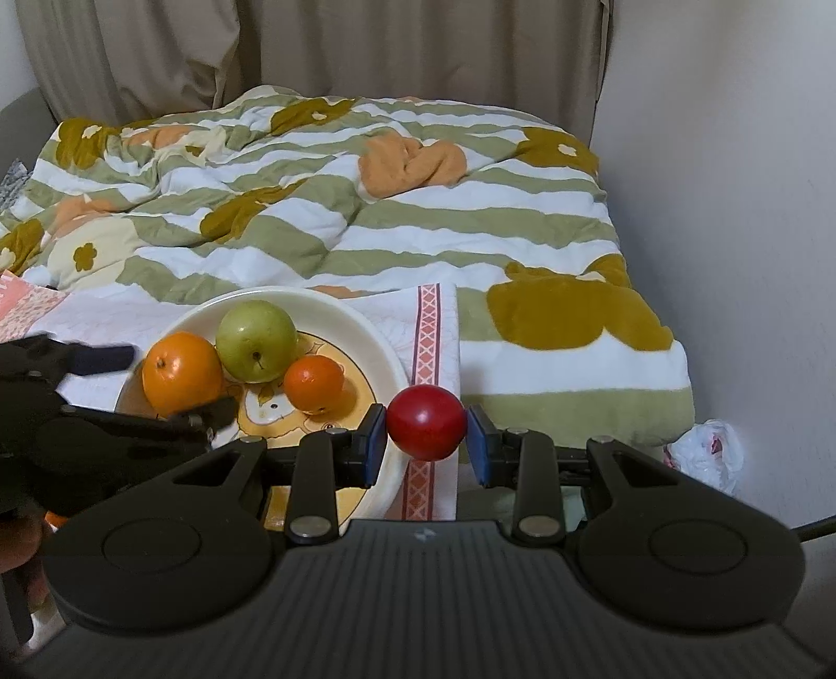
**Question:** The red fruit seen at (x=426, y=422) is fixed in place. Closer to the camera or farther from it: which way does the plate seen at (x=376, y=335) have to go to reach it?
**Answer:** closer

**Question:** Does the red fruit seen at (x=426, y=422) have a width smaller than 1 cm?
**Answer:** no

